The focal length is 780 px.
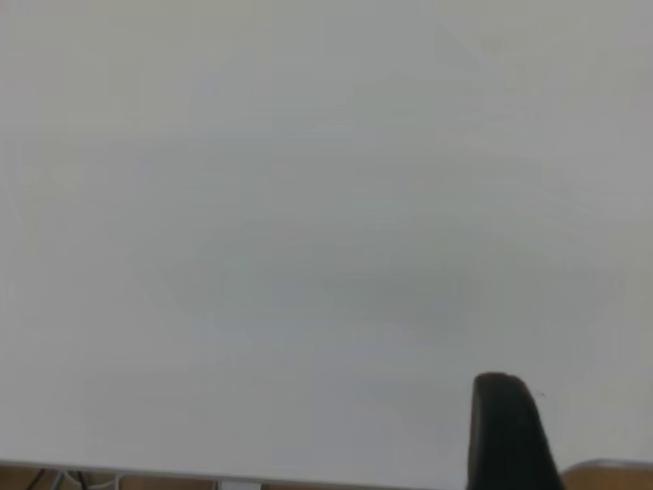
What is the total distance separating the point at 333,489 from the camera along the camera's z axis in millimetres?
450

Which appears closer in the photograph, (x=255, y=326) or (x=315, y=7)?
(x=255, y=326)

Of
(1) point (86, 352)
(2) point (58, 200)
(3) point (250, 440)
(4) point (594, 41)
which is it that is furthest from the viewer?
(4) point (594, 41)

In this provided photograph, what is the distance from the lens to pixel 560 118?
553 mm

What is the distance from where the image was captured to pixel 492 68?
1.887 feet

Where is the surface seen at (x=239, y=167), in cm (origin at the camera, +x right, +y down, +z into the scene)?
(-6.1, -5.4, 54.6)

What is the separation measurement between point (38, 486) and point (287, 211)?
1.198 metres

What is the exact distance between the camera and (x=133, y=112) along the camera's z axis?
1.871 feet

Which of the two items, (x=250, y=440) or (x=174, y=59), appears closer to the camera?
(x=250, y=440)

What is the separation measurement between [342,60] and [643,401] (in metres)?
0.316

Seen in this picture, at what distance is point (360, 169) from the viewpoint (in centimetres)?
54.1

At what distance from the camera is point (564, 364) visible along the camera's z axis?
47.2 cm

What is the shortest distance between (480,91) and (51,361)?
34.3 centimetres

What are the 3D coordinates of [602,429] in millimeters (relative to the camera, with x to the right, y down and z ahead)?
(162, 108, 453)

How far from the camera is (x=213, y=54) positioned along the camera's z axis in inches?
23.28

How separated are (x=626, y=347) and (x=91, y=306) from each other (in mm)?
335

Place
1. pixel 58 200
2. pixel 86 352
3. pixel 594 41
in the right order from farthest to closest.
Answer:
1. pixel 594 41
2. pixel 58 200
3. pixel 86 352

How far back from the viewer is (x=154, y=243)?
523mm

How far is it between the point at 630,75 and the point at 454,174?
156 mm

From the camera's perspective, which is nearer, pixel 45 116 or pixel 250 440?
pixel 250 440

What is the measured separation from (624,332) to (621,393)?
0.040 metres

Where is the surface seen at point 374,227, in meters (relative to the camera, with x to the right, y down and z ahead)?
(0.032, -0.012, 0.520)

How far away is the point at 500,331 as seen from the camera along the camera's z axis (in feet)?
1.587
